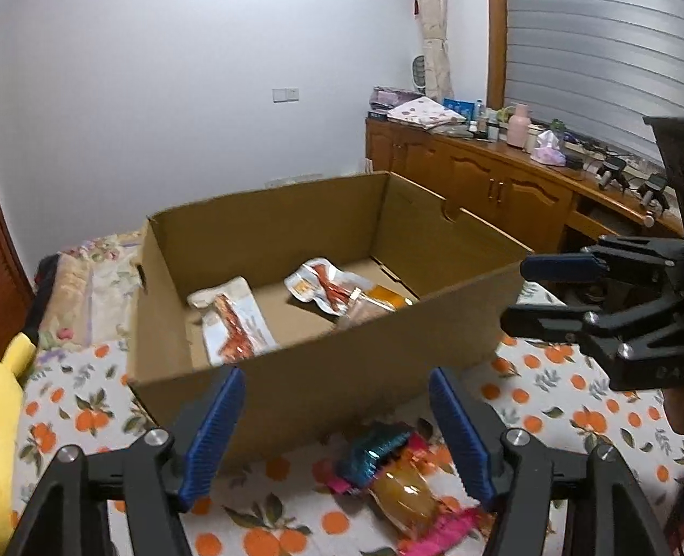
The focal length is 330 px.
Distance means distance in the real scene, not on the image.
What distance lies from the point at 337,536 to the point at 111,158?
6.783 ft

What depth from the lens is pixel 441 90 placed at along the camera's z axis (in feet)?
5.960

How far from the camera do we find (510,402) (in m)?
0.266

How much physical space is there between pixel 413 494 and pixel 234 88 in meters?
2.071

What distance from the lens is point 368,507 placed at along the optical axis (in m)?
0.194

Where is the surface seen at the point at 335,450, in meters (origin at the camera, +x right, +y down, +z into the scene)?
(-0.005, 0.135, 0.235)

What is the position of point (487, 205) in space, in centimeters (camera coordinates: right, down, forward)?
(71.5, -36.1, 150.0)

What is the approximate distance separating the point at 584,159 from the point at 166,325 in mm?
1790

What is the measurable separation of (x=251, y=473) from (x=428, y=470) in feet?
0.447

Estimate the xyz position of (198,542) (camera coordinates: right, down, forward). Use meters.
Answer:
(-0.099, 0.184, 0.160)

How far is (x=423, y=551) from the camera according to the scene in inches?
5.90

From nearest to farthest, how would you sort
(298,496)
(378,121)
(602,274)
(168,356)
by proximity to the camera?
1. (602,274)
2. (298,496)
3. (168,356)
4. (378,121)

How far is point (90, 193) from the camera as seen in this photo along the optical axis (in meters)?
1.515

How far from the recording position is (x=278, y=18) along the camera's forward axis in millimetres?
1531

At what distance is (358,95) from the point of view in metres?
2.058

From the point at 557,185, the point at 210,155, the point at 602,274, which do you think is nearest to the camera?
the point at 602,274

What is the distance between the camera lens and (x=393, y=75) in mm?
2076

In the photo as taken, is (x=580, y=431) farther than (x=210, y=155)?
No

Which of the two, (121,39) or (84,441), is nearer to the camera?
(84,441)

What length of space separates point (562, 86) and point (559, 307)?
1.868m

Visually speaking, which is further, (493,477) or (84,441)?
(84,441)

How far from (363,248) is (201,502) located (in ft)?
1.199

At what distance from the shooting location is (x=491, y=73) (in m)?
1.560
